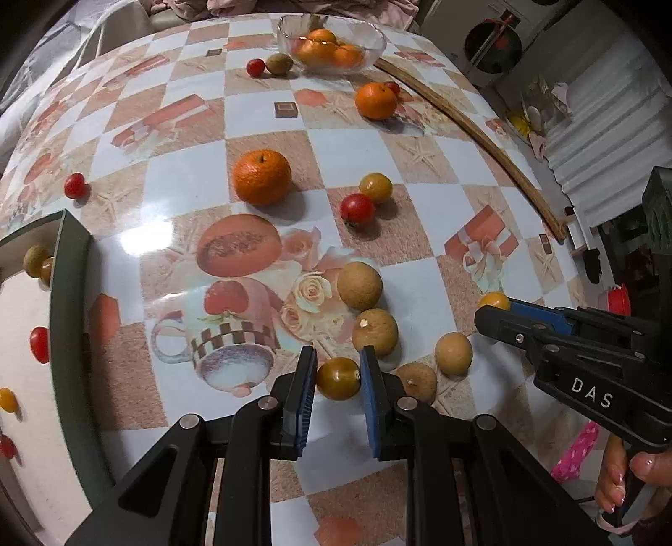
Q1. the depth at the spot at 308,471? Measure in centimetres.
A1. It's about 12.2 centimetres away.

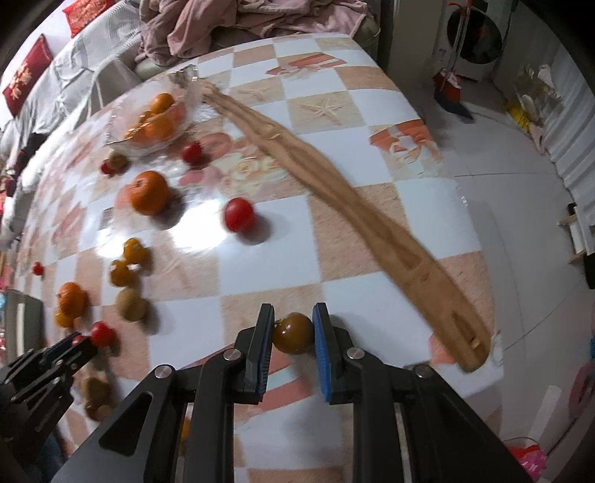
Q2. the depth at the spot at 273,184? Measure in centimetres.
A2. It's about 16.4 centimetres away.

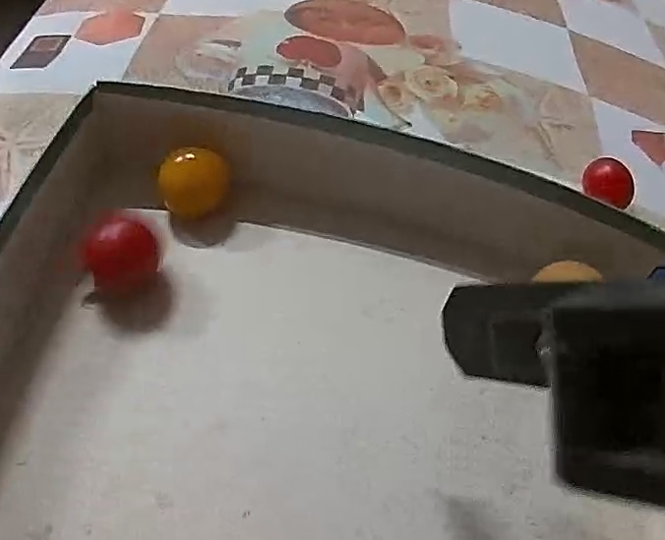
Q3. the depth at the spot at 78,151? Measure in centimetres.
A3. It's about 17.1 centimetres away.

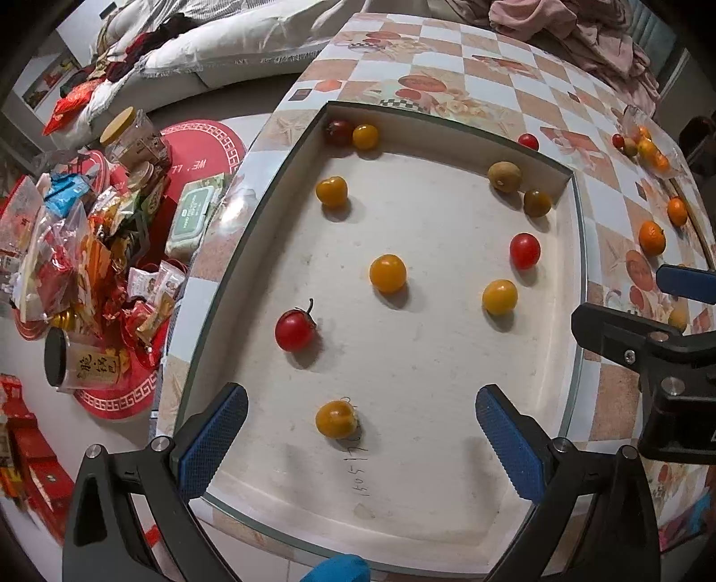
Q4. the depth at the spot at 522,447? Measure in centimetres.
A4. It's about 6.5 centimetres away.

